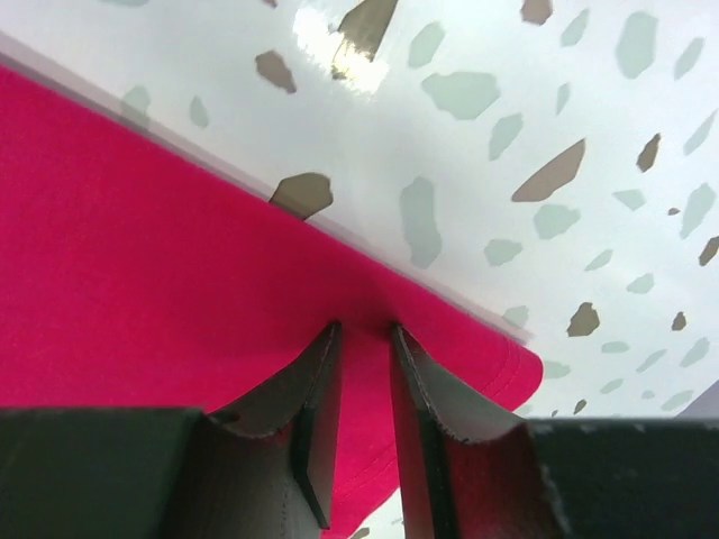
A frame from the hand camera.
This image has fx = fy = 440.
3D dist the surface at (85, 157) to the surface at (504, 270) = 13.0 centimetres.
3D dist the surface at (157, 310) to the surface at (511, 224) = 11.4 centimetres.
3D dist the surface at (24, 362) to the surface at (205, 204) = 7.1 centimetres.
